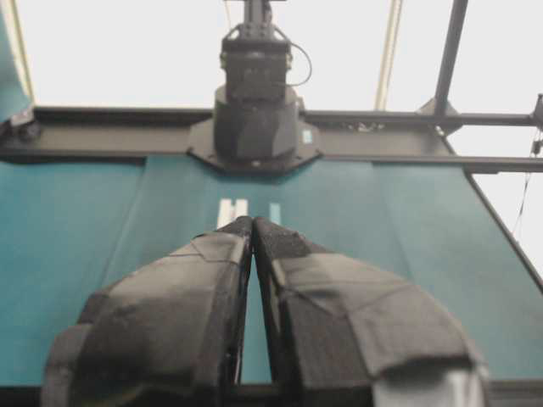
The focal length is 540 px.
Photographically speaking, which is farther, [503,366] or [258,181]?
[258,181]

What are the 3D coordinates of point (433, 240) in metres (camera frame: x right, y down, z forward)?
(0.189, 0.044, 0.592)

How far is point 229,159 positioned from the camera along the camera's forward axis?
0.644m

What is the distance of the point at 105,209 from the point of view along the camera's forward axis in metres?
0.606

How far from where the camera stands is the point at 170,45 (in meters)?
0.992

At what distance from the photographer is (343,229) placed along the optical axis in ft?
1.913

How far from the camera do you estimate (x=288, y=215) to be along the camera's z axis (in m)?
0.597

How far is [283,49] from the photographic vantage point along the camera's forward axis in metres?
0.570

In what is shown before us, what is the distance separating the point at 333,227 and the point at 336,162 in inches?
5.15

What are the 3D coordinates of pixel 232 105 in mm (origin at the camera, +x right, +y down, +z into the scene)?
(-33, -106, 608)

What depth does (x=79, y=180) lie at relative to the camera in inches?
25.44

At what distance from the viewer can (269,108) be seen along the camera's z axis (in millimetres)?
610

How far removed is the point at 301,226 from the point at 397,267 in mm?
110

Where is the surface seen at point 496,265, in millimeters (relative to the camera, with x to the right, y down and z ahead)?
(246, 69, 563)

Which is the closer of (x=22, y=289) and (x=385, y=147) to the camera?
(x=22, y=289)

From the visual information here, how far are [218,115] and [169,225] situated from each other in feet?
0.477

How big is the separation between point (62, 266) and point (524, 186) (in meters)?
0.578

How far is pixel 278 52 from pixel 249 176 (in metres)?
0.154

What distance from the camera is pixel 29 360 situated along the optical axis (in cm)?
44.1

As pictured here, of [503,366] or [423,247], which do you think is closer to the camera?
[503,366]

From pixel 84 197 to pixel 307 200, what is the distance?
0.257 metres
